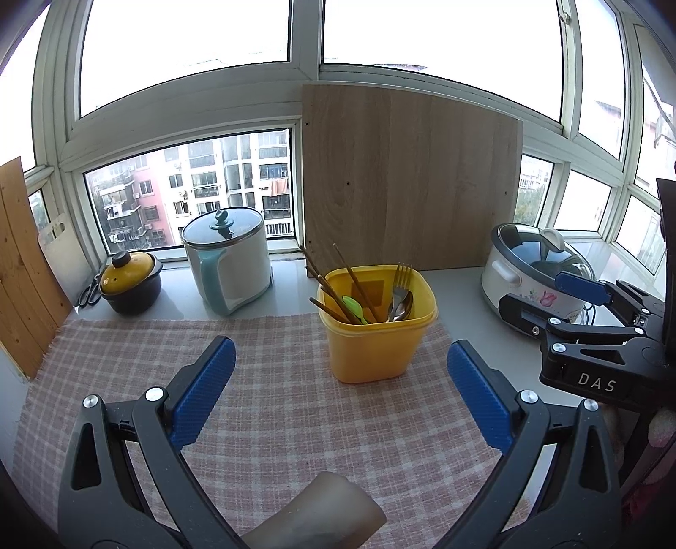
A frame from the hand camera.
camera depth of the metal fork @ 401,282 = 0.375 meters
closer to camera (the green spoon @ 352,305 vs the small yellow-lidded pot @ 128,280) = the green spoon
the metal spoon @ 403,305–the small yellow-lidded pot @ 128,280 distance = 0.533 meters
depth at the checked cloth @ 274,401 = 0.330 meters
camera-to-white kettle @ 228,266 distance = 0.424 meters
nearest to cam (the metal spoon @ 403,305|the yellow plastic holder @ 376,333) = the yellow plastic holder
